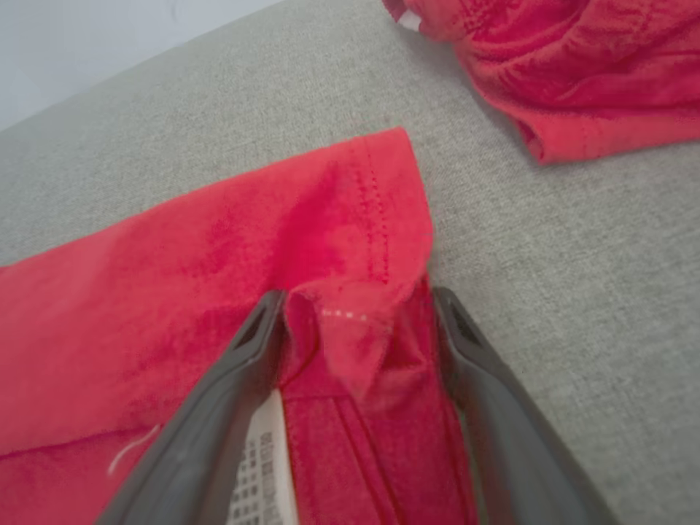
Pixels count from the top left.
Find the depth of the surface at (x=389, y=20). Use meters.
Somewhere near 0.179 meters.
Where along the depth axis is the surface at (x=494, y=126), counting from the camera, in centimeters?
I'd estimate 11.7 centimeters.
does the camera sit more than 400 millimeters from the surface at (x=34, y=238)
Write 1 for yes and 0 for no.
0
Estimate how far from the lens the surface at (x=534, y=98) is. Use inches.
Roughly 4.1 inches.
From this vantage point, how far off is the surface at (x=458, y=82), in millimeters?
Estimated at 135 millimeters.
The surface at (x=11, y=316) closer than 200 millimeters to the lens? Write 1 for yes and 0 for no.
1
